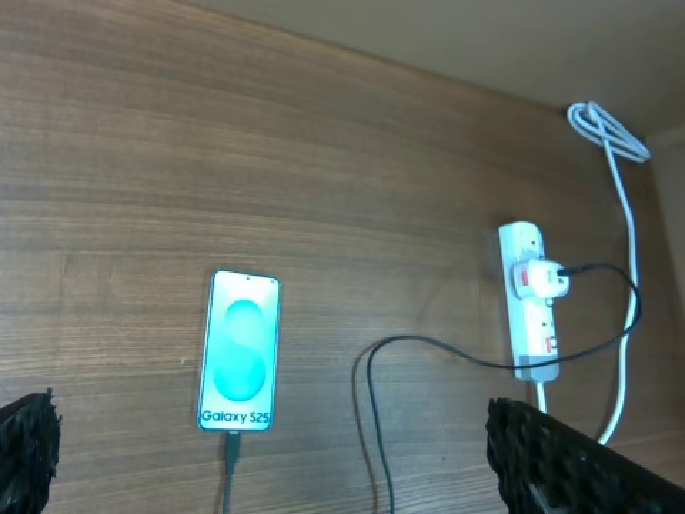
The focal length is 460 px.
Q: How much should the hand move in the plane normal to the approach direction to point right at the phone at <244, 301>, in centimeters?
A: 3.6 centimeters left, 16.3 centimeters down
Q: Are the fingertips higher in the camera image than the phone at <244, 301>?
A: no
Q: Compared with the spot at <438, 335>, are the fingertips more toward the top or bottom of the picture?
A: bottom
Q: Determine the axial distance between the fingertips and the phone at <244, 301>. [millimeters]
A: roughly 312 millimeters
